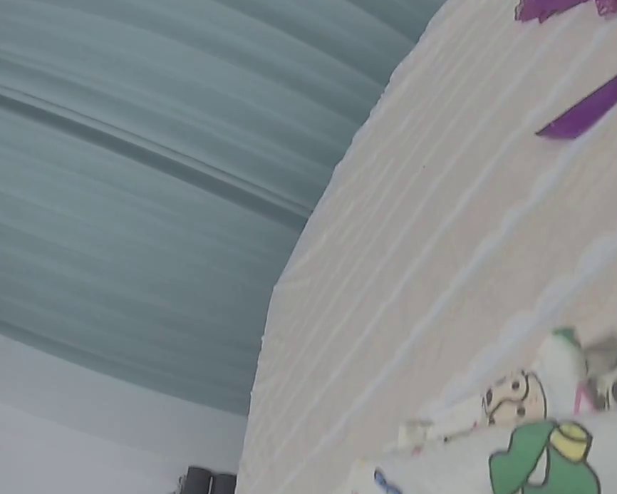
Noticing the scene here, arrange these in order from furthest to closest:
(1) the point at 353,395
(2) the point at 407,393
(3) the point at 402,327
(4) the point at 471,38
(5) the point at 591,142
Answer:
(4) the point at 471,38
(1) the point at 353,395
(3) the point at 402,327
(2) the point at 407,393
(5) the point at 591,142

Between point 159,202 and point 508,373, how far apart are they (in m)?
1.80

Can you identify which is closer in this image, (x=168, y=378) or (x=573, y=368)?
(x=573, y=368)

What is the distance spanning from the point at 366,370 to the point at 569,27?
0.37 metres

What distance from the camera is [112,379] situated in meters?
2.40

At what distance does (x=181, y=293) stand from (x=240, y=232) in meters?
0.51

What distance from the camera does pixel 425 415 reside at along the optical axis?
21.7 cm

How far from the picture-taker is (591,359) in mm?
89

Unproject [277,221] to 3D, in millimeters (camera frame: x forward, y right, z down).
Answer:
(1768, -141, -116)

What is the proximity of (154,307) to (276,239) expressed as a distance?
82.8cm

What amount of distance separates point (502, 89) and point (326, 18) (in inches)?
47.99

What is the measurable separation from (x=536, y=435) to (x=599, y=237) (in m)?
0.11

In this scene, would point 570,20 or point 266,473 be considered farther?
point 266,473

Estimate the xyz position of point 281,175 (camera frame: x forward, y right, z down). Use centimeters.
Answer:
(166.3, -11.8, -30.4)

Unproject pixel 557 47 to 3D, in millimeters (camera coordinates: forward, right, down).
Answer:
(267, 195, -190)

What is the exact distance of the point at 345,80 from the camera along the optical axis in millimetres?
1439

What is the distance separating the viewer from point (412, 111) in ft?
2.12

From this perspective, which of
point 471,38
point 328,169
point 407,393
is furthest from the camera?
point 328,169

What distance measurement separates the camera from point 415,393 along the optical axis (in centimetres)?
24.3

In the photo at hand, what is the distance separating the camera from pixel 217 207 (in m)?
1.76

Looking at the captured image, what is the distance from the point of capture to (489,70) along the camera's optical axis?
389mm

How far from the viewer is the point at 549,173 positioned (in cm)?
20.3

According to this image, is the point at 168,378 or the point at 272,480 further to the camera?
the point at 168,378
